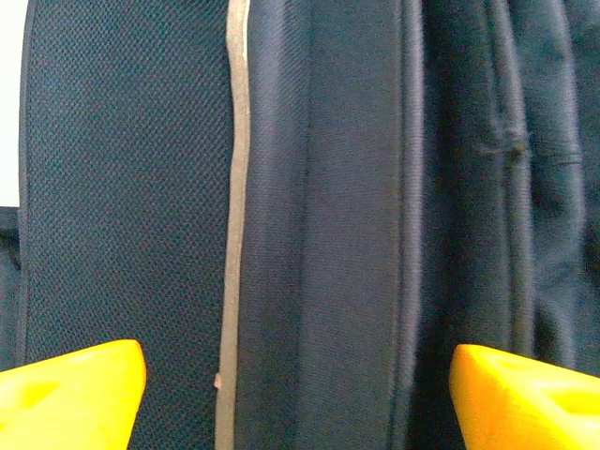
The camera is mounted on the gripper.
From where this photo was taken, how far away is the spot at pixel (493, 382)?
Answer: About 0.08m.
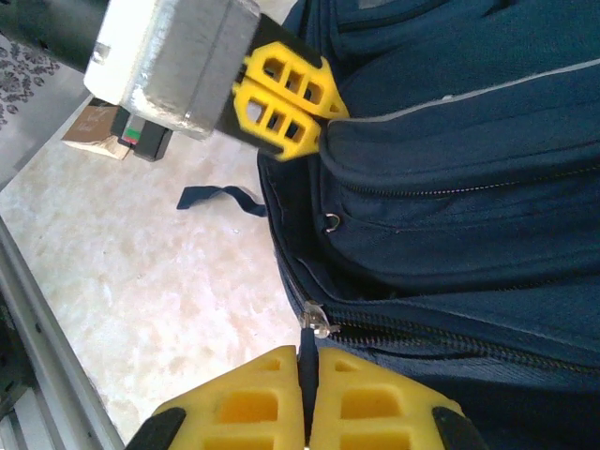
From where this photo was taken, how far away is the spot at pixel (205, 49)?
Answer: About 0.10m.
